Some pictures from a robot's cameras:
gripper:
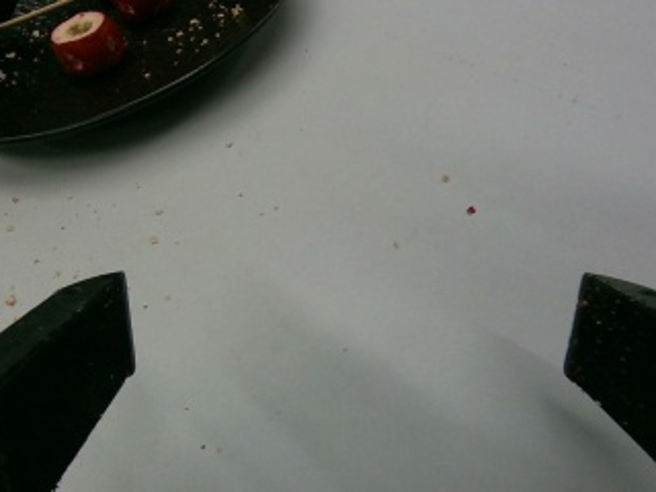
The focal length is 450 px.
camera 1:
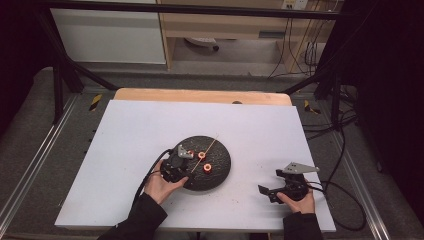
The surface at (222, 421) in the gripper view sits 11.6 cm from the camera.
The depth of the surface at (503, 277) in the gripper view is 12.8 cm.
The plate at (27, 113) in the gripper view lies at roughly 18.9 cm from the camera.
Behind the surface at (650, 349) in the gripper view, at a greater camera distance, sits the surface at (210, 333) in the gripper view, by 6.0 cm.
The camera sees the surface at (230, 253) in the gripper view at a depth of 14.7 cm.
